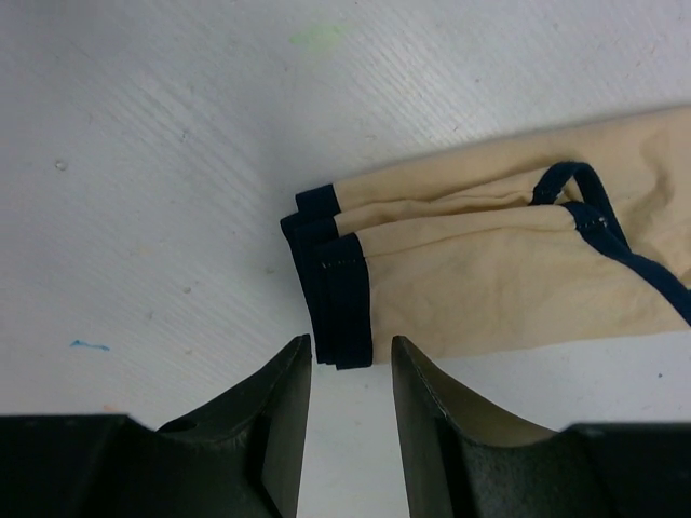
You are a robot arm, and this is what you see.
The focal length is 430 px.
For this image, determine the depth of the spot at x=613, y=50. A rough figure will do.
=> 15 cm
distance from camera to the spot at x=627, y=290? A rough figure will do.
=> 17 cm
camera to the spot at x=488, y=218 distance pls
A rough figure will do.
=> 15 cm
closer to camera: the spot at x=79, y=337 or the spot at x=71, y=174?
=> the spot at x=71, y=174
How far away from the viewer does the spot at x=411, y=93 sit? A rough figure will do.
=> 15 cm
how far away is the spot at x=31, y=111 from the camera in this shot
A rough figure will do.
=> 14 cm
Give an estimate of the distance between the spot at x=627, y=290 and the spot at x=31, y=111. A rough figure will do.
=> 23 cm
